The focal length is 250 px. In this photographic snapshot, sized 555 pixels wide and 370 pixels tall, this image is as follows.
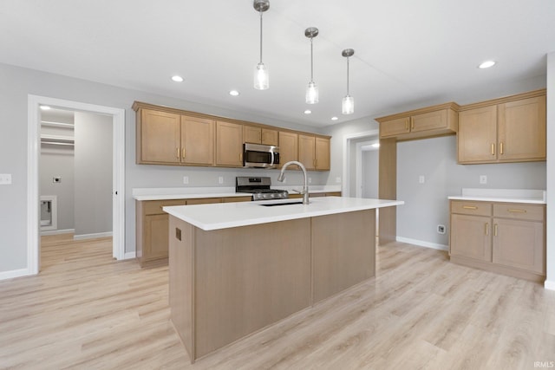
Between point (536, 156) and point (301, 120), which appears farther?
point (301, 120)

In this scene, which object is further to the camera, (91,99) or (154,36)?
(91,99)

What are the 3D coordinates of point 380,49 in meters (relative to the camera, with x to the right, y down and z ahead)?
(1.02, -1.34, 2.45)

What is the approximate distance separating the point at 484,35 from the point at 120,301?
4031 millimetres

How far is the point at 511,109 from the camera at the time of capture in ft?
9.71

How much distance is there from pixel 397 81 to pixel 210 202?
2992 millimetres

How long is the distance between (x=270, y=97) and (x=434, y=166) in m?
2.80

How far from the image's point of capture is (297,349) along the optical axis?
1.61 metres

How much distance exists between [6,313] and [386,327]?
301cm

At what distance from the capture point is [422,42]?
232cm

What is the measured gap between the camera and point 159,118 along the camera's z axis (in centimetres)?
345

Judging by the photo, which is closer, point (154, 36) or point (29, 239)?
point (154, 36)

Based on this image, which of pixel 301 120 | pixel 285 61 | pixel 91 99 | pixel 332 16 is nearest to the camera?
pixel 332 16

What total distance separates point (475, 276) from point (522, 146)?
1619 mm

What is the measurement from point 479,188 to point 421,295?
206 centimetres

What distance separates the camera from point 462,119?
3355 millimetres

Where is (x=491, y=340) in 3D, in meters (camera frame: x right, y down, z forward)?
(1.46, 1.06, 1.70)

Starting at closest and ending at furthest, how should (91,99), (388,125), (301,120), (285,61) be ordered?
(285,61) → (91,99) → (388,125) → (301,120)

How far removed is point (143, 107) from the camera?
332 centimetres

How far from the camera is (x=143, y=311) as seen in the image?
2.07 meters

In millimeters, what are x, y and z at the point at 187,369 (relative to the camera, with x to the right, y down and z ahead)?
(-517, 1064, 1430)

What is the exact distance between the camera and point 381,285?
259 centimetres

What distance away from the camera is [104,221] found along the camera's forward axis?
4891mm
